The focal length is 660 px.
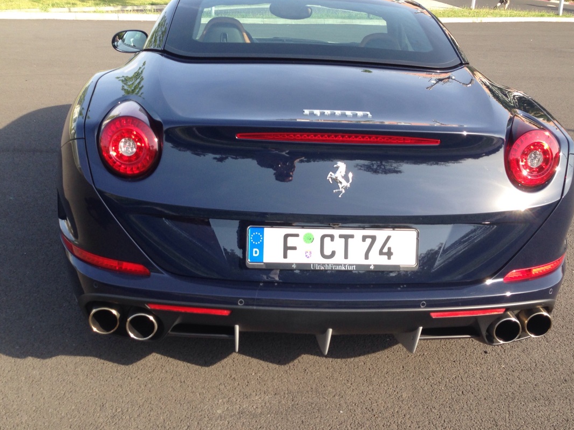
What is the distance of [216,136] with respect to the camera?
2.25m

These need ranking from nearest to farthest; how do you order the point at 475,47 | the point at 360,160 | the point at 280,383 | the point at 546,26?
the point at 360,160 < the point at 280,383 < the point at 475,47 < the point at 546,26

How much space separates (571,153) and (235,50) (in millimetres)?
1513

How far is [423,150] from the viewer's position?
227cm

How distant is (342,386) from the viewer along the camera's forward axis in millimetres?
2702

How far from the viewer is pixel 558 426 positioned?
2.48m

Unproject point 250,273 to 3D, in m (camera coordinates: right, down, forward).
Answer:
(-0.13, 0.20, 2.28)

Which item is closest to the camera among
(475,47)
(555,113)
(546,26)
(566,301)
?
(566,301)

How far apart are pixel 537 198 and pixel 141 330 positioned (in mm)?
1512

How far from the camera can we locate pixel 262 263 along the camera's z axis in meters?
2.27

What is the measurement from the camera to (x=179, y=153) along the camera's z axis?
226 centimetres

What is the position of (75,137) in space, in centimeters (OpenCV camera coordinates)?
(-79, -29, 246)

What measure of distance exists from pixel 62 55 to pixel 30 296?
8.53 m

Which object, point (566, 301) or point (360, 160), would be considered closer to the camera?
point (360, 160)

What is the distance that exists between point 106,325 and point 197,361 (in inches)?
21.3

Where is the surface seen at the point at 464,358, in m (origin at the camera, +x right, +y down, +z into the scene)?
(0.79, 0.64, 2.93)

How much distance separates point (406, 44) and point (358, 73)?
2.05 feet

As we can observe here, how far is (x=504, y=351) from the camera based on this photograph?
299cm

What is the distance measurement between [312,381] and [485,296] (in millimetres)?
817

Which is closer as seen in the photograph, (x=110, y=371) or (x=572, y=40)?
(x=110, y=371)

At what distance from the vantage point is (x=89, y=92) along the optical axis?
2.78 metres

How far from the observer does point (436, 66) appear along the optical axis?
10.0 ft

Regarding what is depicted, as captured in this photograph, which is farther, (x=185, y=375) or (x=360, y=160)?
(x=185, y=375)
